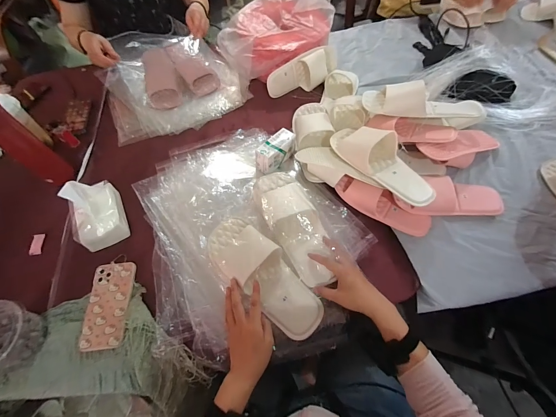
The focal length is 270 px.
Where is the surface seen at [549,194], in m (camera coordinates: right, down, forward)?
(0.596, -0.032, 0.587)

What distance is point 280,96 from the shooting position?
0.807m

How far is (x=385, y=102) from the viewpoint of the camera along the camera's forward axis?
2.061 feet

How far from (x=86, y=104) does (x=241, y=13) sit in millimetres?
539

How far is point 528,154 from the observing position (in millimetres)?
641

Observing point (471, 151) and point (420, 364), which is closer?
point (420, 364)

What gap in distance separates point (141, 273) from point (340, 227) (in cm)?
42.9

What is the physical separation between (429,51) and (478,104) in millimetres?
286

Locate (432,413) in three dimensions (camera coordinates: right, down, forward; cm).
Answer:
(21.8, 28.9, 37.6)

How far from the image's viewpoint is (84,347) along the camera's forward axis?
0.478 meters

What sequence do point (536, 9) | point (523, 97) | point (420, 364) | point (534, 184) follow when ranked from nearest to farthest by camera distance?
point (420, 364), point (534, 184), point (523, 97), point (536, 9)

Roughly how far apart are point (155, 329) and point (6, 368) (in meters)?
0.259

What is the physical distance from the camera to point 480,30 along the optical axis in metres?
0.834

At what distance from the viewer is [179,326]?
492 millimetres

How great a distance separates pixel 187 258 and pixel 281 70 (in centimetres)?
57.7

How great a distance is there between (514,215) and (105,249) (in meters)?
0.890

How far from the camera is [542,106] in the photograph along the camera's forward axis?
26.88 inches

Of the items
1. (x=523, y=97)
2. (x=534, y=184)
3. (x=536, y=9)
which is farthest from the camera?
(x=536, y=9)

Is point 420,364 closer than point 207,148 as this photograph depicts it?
Yes

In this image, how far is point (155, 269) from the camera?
1.806 ft

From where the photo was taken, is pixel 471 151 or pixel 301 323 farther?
pixel 471 151

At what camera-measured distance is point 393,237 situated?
1.870ft

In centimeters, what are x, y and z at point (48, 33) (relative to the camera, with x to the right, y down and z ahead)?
(-133.7, -102.0, 155.9)
